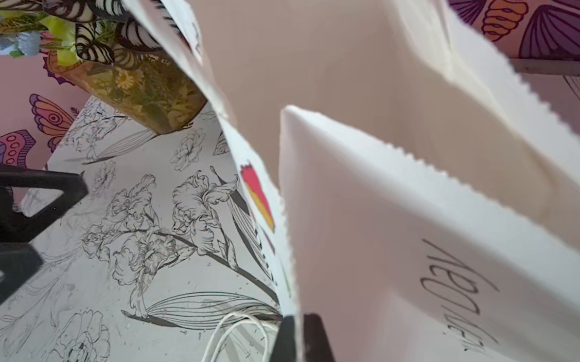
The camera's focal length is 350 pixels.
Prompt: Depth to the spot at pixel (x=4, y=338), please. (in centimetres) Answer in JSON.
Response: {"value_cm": 53.8}

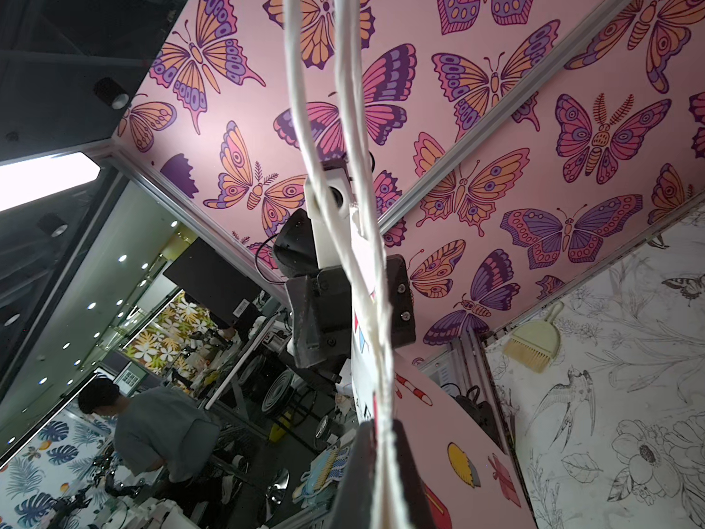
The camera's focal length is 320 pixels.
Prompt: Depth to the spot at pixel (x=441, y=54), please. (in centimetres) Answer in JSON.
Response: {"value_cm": 58.2}

